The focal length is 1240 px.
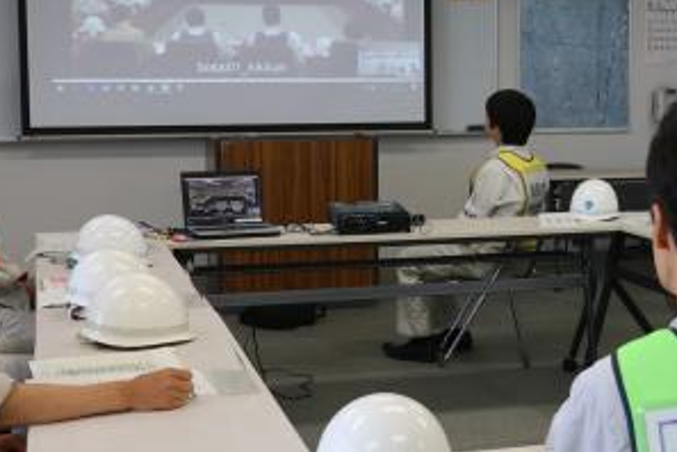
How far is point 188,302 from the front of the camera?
373cm

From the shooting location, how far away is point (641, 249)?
650cm

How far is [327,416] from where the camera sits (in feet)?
16.6

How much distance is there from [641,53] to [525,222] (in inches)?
132

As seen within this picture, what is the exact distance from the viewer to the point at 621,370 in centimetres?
137

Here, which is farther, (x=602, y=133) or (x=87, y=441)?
(x=602, y=133)

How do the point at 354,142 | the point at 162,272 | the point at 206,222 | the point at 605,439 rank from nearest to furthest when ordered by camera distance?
the point at 605,439 < the point at 162,272 < the point at 206,222 < the point at 354,142

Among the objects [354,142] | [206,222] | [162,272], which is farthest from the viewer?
[354,142]

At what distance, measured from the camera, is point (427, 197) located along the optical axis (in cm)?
810

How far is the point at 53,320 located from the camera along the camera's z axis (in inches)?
136

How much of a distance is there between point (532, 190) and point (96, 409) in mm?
3554

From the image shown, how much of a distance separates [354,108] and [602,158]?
1784mm

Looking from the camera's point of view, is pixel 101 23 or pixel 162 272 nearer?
pixel 162 272

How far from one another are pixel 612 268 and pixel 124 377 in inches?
128

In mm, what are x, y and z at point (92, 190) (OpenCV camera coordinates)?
(-1456, -214, 7709)

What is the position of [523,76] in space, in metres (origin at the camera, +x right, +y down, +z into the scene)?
(1.22, -0.99, 8.12)

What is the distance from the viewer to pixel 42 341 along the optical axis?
320cm

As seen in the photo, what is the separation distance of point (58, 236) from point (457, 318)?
80.1 inches

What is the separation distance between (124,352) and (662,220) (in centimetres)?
182

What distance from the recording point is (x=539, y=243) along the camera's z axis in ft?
18.9

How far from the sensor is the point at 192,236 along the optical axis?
509cm

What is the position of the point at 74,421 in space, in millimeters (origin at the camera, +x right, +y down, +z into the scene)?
(-501, 374, 2483)

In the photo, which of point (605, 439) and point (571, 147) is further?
point (571, 147)
